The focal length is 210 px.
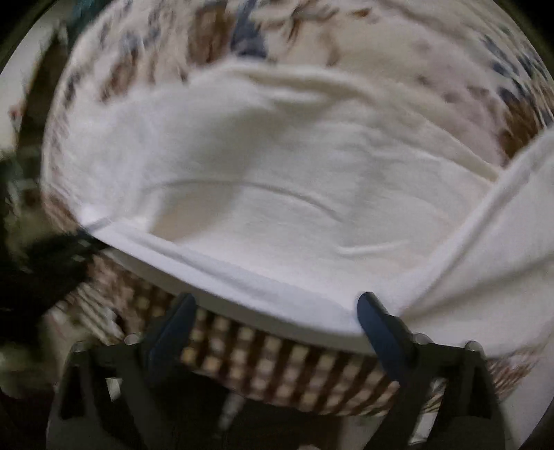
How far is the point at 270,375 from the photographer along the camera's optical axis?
173 mm

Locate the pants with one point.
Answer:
(277, 193)

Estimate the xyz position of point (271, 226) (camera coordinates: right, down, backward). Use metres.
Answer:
(-0.003, -0.005, -0.140)

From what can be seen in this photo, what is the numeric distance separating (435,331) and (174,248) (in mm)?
227

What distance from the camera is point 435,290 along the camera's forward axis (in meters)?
0.108

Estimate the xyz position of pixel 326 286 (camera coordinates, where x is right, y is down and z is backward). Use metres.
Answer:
(0.033, 0.035, -0.135)

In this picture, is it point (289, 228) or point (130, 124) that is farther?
point (130, 124)

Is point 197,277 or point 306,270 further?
point 197,277

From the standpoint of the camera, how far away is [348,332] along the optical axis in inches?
5.36

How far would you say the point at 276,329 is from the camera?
0.517 feet

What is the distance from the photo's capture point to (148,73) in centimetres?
16.6

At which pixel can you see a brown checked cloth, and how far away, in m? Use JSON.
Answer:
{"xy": [277, 360], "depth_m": 0.168}

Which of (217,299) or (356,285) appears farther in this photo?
(217,299)

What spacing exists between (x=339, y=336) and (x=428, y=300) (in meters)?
0.069

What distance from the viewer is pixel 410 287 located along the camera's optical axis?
0.370ft

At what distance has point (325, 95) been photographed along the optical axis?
110 mm

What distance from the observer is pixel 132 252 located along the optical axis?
205 mm

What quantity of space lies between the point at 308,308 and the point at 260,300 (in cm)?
3.7

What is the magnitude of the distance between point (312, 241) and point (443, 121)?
0.393 ft
